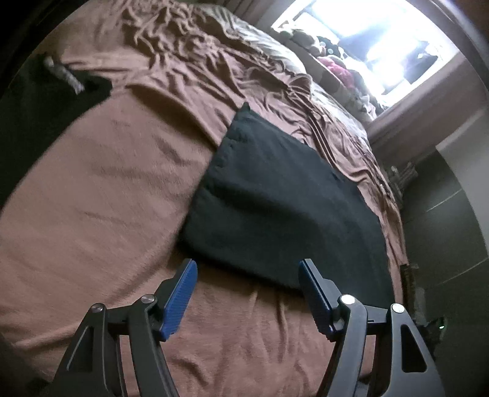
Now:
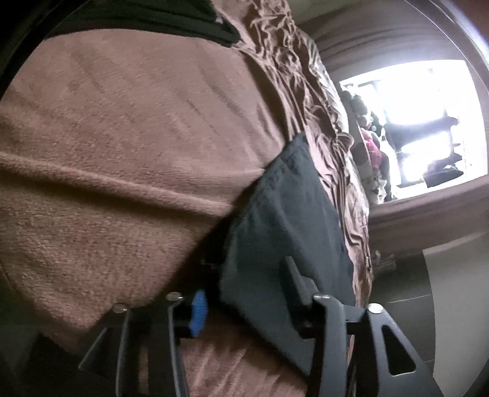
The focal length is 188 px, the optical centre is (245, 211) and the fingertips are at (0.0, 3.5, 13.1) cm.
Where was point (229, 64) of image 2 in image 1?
[113, 123]
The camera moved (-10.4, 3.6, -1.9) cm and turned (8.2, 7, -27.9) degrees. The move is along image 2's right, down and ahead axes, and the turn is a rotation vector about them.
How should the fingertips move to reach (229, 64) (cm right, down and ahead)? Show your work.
In image 1: (113, 123)
Lens distortion: too large to triangulate
Depth ≈ 20.1 cm
Right of the camera ≈ -2.1 cm
Down from the camera ≈ -20.3 cm
Offset = (right, down, depth) − fingertips = (-2.1, -20.3, 20.1) − (0.0, 3.5, 13.1) = (-2.1, -23.8, 7.0) cm
Between the fingers? no
